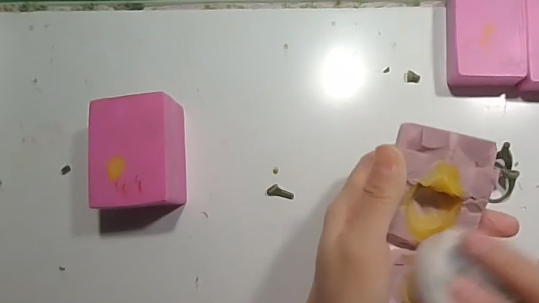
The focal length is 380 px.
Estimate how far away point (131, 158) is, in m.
0.24
